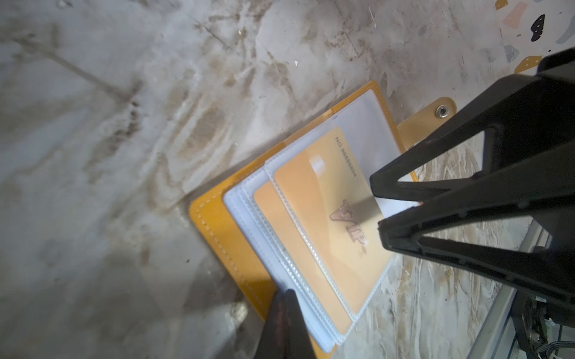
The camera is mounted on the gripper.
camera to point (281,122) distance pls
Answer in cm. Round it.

~12 centimetres

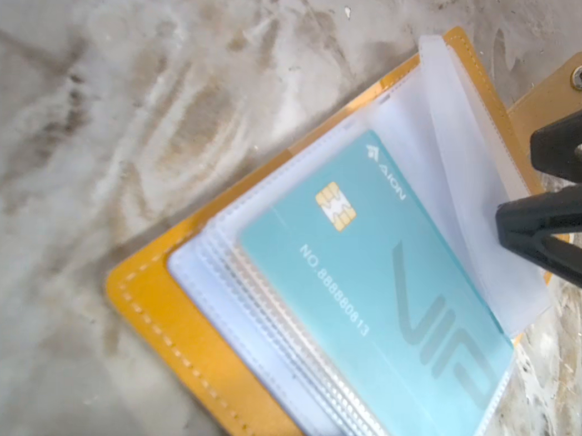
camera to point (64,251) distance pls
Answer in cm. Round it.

~9 centimetres

